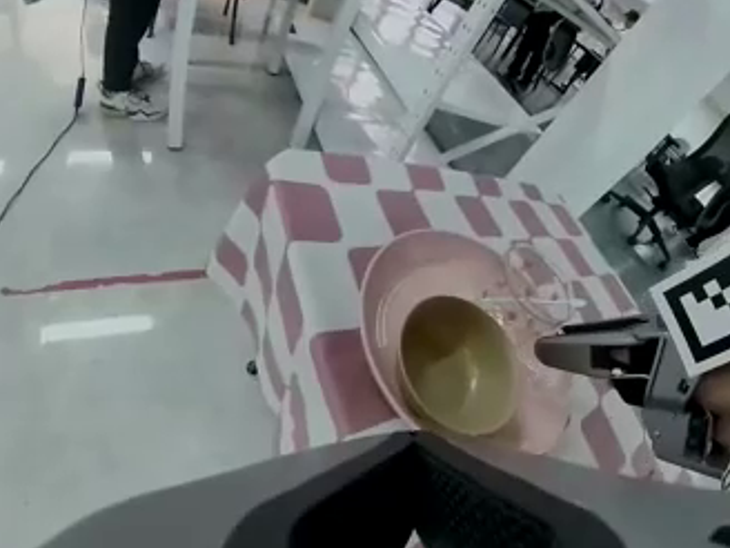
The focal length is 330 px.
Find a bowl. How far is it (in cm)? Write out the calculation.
Position in the image: (459, 368)
Edges: (401, 367), (515, 367)
Size in the image = 515 - 401 = 114 px
Physical size ≈ 10.0 cm
Depth = focal length · physical size / size in the image = 330 · 10.0 / 114 = 28.9 cm
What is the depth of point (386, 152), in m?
1.40
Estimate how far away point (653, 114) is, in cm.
77.1
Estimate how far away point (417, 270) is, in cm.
35.5
